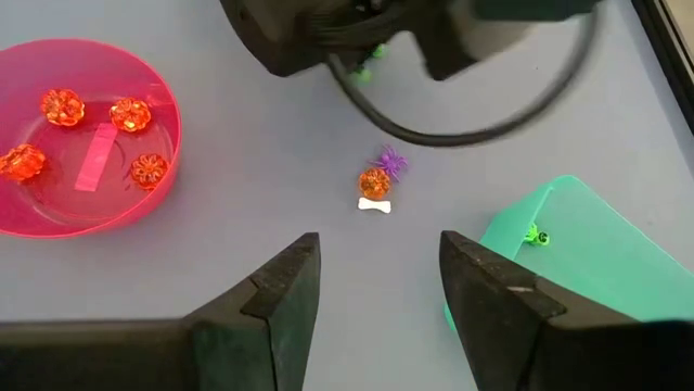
> What is the forward (approach-axis) distance from the jaw tips to the white bone at pixel [373, 203] (millimetres)?
The fingertips would draw level with the white bone at pixel [373, 203] after a forward move of 151 millimetres.
> From the jaws, how far left or right is the purple spider at pixel [389, 163] (millimetres)?
Seen from the wrist camera, the purple spider at pixel [389, 163] is offset from the fingertips by 24 millimetres to the right.
> If I'm the end effector, what's the offset to the pink bowl at pixel [161, 103] from my fingertips (millimetres)?
In gripper coordinates, the offset from the fingertips to the pink bowl at pixel [161, 103] is 139 millimetres to the left, 29 millimetres up and 154 millimetres forward.
> What distance along the pointing axis separates the jaws from the orange pumpkin at pixel [375, 181] (millimetres)?
Along the gripper's pointing direction, the orange pumpkin at pixel [375, 181] lies ahead of the fingertips by 159 millimetres.
